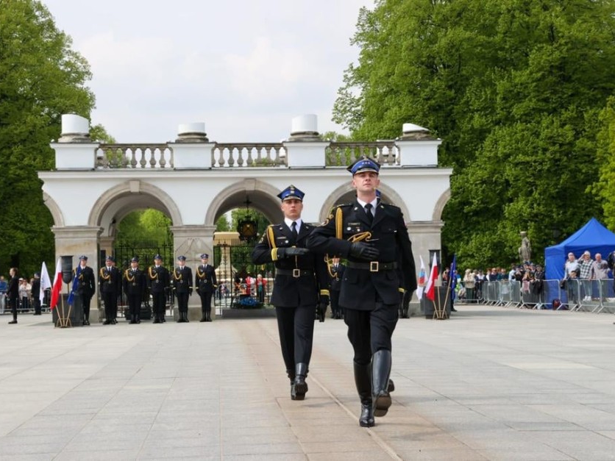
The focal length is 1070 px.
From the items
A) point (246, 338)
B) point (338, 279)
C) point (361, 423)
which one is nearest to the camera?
point (361, 423)

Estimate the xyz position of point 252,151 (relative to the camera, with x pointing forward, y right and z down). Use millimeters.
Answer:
(32854, -1688, -2447)

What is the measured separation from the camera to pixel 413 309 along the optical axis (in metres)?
32.2

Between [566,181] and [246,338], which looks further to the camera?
[566,181]

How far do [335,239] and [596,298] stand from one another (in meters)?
23.5

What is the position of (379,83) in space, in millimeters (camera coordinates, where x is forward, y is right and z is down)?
(45983, 3126, -6347)

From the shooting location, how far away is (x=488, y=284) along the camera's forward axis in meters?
41.9

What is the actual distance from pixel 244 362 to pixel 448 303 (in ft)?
50.9

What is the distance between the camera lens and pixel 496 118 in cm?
4318

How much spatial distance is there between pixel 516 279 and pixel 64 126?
16669 mm

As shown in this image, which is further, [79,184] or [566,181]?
[566,181]

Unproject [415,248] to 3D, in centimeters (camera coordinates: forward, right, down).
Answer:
(3254, 329, 54)

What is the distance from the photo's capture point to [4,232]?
4498 cm

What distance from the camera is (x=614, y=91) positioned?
1689 inches

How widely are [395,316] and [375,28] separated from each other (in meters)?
42.9

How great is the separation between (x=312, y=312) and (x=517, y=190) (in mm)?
32561

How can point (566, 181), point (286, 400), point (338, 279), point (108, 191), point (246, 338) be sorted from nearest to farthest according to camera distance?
point (286, 400)
point (246, 338)
point (338, 279)
point (108, 191)
point (566, 181)

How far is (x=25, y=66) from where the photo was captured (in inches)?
1851

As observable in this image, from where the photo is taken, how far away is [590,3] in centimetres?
4409

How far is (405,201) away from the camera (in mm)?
32703

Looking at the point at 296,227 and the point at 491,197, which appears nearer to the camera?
the point at 296,227

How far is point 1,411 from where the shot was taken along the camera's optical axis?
10.4 meters

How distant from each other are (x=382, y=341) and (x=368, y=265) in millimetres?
660
